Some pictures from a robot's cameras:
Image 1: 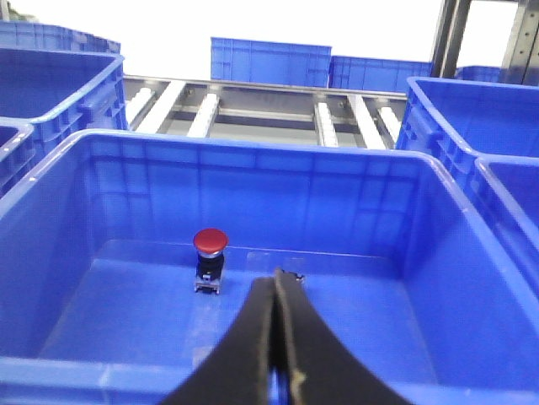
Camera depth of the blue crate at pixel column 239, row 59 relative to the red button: farther.
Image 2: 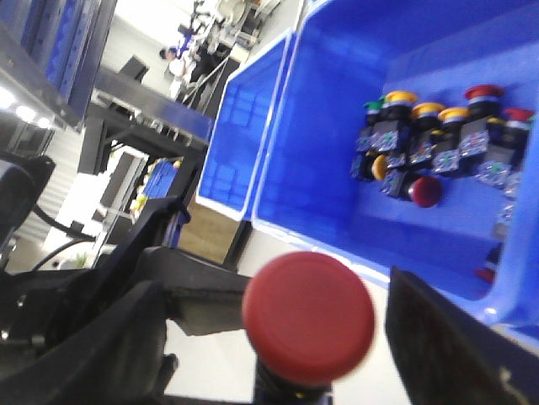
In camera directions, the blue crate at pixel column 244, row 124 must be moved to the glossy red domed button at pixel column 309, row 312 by 6.8 cm right, 20.5 cm down and 93.0 cm back.
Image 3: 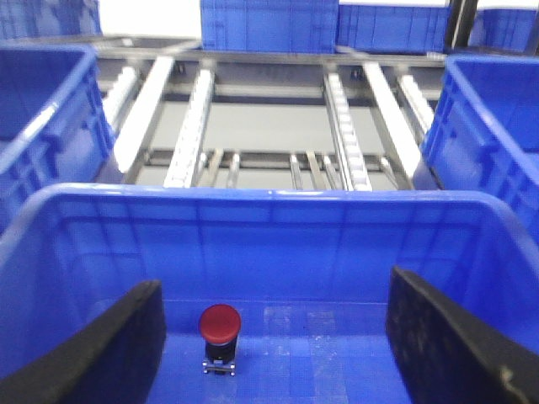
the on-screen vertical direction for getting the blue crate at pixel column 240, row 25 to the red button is down
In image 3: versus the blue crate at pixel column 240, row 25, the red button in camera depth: closer
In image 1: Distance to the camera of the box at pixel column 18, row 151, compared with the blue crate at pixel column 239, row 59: closer.
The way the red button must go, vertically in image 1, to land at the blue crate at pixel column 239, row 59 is up.
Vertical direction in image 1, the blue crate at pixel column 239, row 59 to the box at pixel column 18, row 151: down.
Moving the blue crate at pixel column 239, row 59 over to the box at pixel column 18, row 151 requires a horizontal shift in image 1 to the left.
